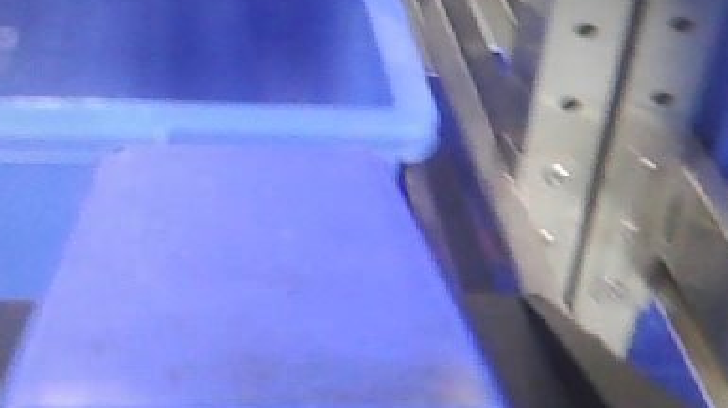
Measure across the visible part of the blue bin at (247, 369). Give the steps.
Actual size ≈ 3.6 cm
Opposite edges: (10, 369), (486, 369)
Size in the image = 486 - 10 = 476 px
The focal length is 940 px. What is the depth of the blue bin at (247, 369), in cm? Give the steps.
Depth = focal length · actual size / size in the image = 940 · 3.6 / 476 = 7.1 cm
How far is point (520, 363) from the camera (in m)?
0.095
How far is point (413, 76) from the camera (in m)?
0.424
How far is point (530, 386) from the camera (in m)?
0.092
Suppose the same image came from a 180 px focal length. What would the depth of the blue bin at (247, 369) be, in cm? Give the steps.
Depth = focal length · actual size / size in the image = 180 · 3.6 / 476 = 1.4 cm
